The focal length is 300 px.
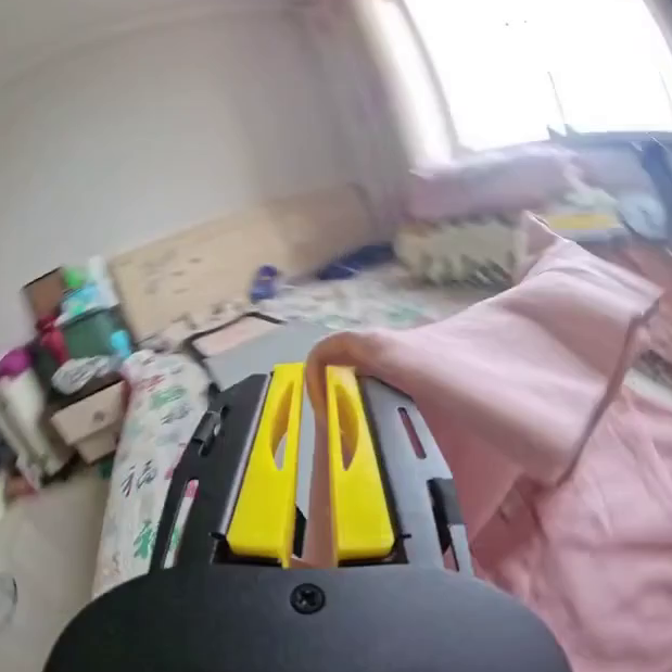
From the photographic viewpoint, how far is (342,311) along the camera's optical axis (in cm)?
137.3

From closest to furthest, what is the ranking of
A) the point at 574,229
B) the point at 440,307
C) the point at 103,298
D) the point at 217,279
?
the point at 574,229 → the point at 440,307 → the point at 103,298 → the point at 217,279

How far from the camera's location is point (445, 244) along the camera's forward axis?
4.290 ft

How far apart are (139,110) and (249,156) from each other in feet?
3.088

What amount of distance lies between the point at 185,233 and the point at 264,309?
828mm

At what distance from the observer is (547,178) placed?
883mm

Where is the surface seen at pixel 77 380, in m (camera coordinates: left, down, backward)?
(1.367, 0.211, -1.237)

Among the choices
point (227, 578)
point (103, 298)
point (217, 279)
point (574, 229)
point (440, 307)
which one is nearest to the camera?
point (227, 578)

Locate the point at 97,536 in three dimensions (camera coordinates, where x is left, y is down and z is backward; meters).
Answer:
(1.090, 0.902, -0.918)

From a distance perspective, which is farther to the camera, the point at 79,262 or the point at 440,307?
the point at 79,262

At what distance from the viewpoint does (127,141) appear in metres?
1.601

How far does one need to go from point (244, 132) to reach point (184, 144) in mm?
464

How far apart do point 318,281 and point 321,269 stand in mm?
114

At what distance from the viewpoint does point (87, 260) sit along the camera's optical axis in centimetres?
158.1

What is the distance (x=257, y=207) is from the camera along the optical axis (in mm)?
2097

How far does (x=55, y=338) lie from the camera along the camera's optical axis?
1253 millimetres

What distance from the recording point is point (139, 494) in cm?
52.3

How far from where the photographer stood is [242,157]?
1997mm

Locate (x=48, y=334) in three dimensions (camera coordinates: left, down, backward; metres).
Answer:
(1.605, -0.042, -1.228)

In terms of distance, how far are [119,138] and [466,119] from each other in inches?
95.07

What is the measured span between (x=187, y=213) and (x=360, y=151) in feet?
4.547

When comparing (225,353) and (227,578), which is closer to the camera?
(227,578)

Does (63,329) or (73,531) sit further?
(63,329)
